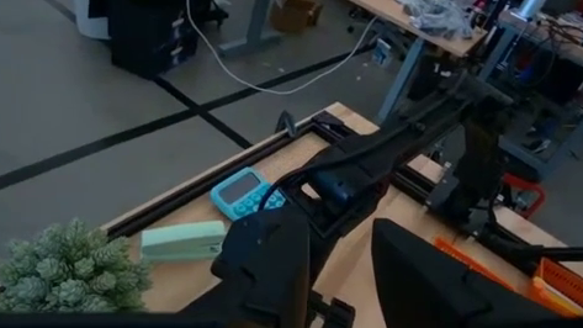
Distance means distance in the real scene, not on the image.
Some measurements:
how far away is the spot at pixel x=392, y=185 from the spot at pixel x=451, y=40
164.6 centimeters

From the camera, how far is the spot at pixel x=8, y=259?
38.2 centimeters

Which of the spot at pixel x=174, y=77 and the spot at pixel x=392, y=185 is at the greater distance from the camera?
the spot at pixel x=174, y=77

